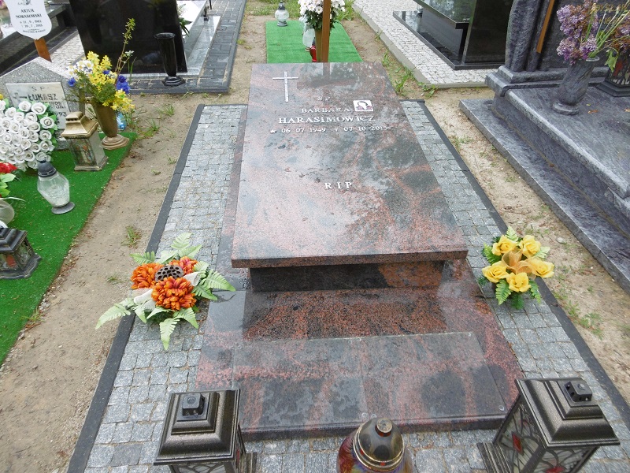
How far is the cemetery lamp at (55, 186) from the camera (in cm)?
208.7
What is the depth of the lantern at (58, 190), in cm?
208.7
